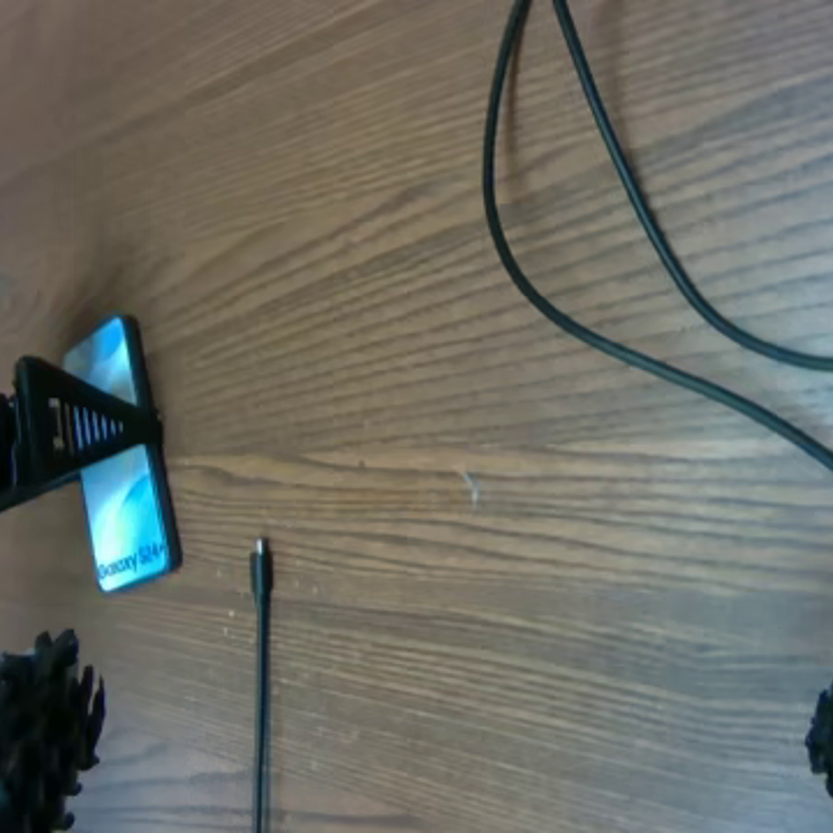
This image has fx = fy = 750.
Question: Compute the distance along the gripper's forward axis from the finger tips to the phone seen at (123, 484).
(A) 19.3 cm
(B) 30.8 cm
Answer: B

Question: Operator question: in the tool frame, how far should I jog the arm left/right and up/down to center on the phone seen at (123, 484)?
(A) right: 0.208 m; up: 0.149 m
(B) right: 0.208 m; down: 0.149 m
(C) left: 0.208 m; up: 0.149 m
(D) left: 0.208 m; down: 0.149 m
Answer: D

